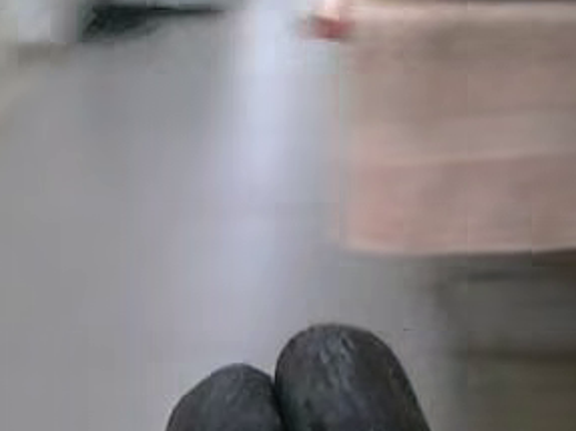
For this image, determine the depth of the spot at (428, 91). about 0.747 metres
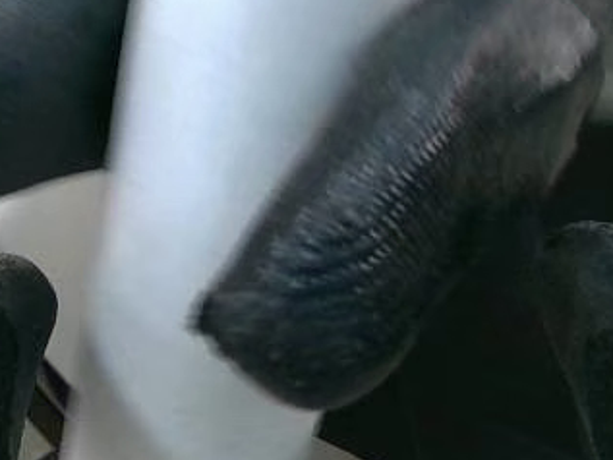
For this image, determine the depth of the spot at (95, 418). about 0.102 metres
